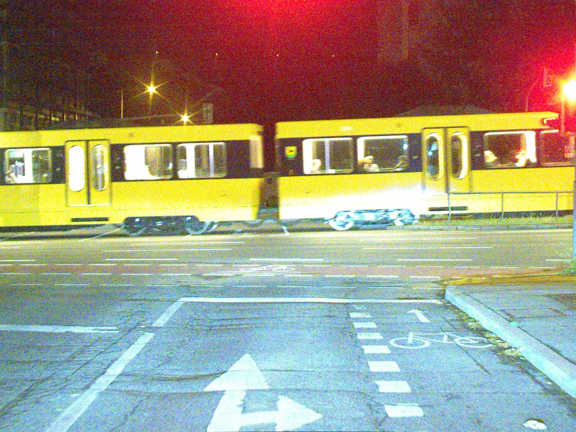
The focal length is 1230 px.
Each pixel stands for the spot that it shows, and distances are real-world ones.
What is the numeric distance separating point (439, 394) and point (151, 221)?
100 feet

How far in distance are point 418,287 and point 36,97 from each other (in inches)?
2260

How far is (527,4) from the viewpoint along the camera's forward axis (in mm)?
63328

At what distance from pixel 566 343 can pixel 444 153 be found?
2728 cm

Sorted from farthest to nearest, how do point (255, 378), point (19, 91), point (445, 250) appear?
point (19, 91)
point (445, 250)
point (255, 378)

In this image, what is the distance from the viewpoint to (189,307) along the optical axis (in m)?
15.0

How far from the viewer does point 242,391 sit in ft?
29.5

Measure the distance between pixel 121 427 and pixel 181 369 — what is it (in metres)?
2.49

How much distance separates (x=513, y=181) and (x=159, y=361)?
92.0ft

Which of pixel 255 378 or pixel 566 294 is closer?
pixel 255 378

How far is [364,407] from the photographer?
8315 mm

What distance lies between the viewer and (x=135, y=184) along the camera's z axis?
38689 mm

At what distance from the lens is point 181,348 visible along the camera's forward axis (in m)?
11.5

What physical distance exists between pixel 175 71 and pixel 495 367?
99.2 feet

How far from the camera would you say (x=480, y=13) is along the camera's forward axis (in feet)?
243

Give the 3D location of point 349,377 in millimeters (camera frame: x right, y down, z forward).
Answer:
(480, 1252, 9653)

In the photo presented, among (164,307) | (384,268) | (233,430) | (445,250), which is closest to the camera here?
(233,430)

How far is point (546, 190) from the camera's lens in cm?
3721

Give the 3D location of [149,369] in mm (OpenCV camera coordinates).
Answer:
(-1123, 1239, 10023)

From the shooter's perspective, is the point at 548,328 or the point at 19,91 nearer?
the point at 548,328

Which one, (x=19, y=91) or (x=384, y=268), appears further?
(x=19, y=91)

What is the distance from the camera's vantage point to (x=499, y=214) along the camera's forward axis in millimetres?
37630

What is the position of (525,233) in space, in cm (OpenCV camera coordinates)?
(633, 46, 3278)
